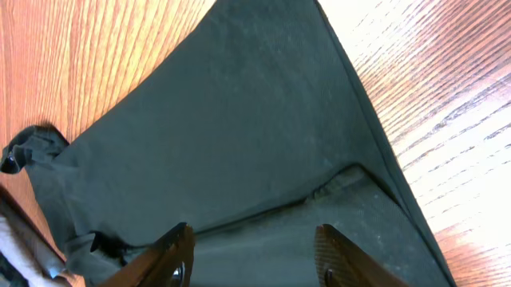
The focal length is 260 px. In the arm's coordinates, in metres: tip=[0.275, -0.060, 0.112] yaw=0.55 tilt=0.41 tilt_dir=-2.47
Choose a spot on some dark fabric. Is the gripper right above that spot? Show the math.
Dark fabric: pixel (245, 123)
Spot straight below the gripper: (318, 121)
Gap right in the picture ~ -0.062 m
Gap up in the picture ~ -0.013 m
Picture right, in the arm's axes = (cos(yaw), sin(yaw)) = (cos(0.55), sin(0.55)) = (0.853, 0.523)
Picture up, in the arm's axes = (-sin(yaw), cos(yaw)) = (-0.523, 0.853)
Move = gap right * picture right + gap up * picture up = -0.062 * (0.853, 0.523) + (-0.013) * (-0.523, 0.853) = (-0.046, -0.044) m
Goal = tip + move = (0.275, -0.060) + (-0.046, -0.044) = (0.229, -0.104) m
Length of the move = sqrt((-0.046)**2 + (-0.044)**2) = 0.064 m
Lined up (within 0.02 m)? 0.064 >= 0.02, so no
